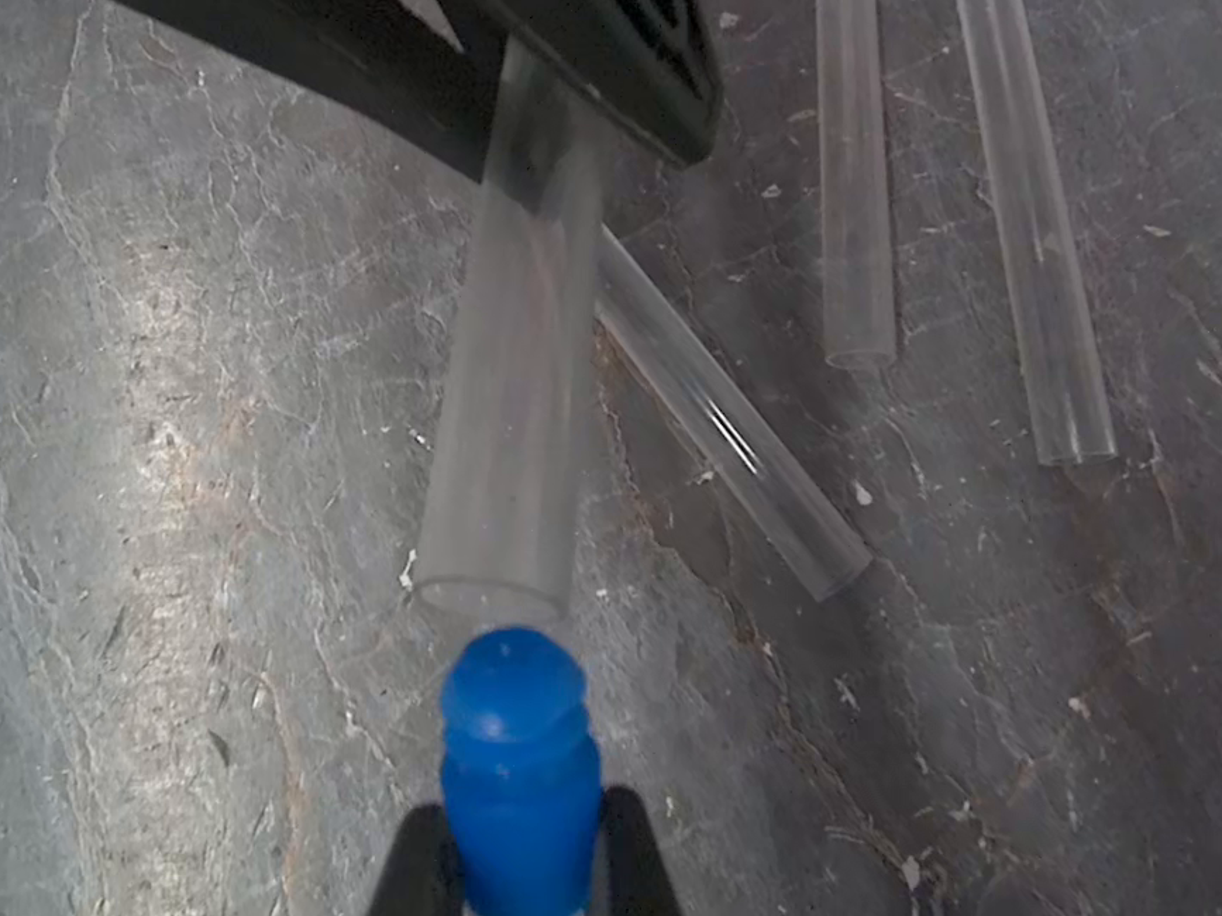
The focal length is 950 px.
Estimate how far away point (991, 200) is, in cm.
23.0
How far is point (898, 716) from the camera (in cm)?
20.0
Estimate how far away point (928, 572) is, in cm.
20.8
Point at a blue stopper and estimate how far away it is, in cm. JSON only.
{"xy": [516, 777], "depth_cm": 8.4}
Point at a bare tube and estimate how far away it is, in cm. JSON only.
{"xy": [1071, 424], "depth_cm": 20.4}
